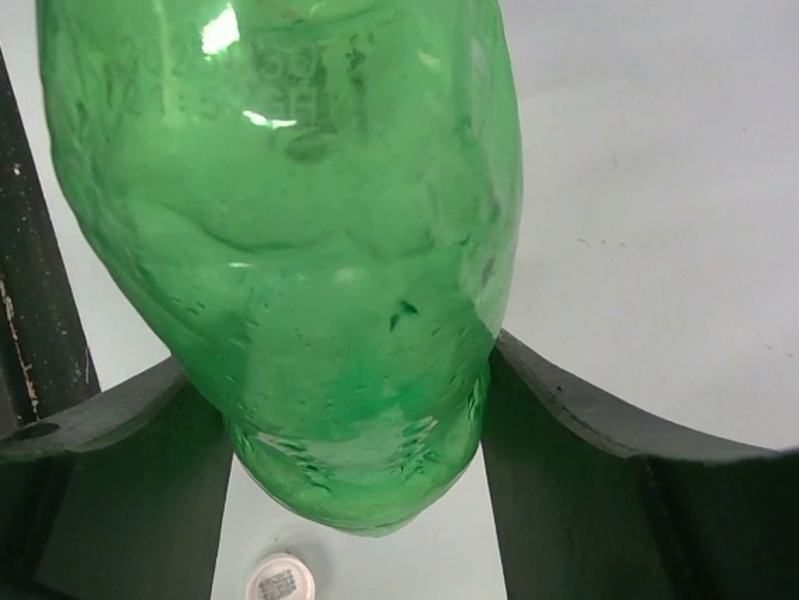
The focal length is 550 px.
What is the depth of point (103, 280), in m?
0.260
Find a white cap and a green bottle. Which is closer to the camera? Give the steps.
White cap: at (281, 578), depth ≈ 25.1 cm
Green bottle: at (281, 108), depth ≈ 6.3 cm
Depths: 6.3 < 25.1
Answer: green bottle
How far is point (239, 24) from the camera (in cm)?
6.1
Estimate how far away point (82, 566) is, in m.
0.067
